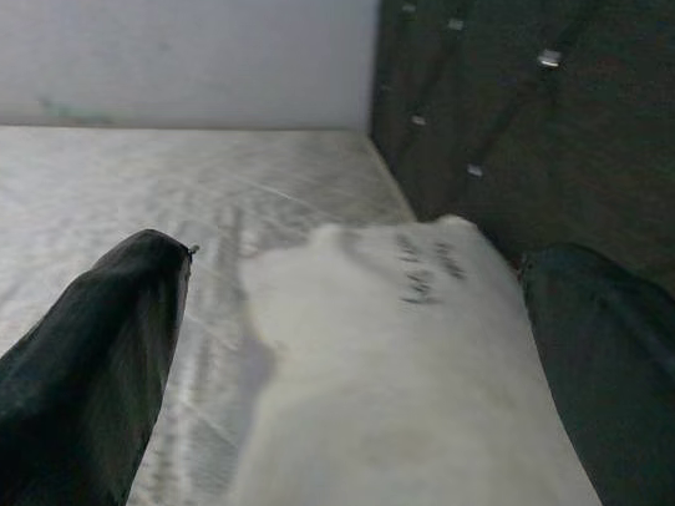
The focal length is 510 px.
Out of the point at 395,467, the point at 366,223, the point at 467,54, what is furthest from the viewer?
the point at 366,223

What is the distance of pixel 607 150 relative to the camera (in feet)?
1.44

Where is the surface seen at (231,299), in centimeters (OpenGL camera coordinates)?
(-15.3, -6.7, -72.7)

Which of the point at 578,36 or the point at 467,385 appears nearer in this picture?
the point at 467,385

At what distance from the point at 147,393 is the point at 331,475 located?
0.974 ft

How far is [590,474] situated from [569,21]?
508 millimetres

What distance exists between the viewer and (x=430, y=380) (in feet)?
1.26

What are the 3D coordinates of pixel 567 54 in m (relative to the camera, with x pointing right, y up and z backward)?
(0.223, 0.193, -0.489)

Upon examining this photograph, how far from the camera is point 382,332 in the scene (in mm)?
435

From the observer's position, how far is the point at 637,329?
7.1 centimetres

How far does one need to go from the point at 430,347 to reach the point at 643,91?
0.26m

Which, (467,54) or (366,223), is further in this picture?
(366,223)

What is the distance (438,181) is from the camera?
32.66 inches

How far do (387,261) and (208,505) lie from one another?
0.29 metres

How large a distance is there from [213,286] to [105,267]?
689 mm

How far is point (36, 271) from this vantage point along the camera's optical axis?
74.6cm

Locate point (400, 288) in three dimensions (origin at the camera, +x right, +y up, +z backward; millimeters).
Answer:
(60, -34, -485)

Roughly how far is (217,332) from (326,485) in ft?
1.19

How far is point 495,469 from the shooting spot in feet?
1.08

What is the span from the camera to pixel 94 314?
6.6cm

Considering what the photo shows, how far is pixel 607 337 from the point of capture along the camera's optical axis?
7.7 centimetres

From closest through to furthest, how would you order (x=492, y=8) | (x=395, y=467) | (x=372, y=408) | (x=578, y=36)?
(x=395, y=467) < (x=372, y=408) < (x=578, y=36) < (x=492, y=8)

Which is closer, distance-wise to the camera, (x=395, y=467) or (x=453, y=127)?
(x=395, y=467)
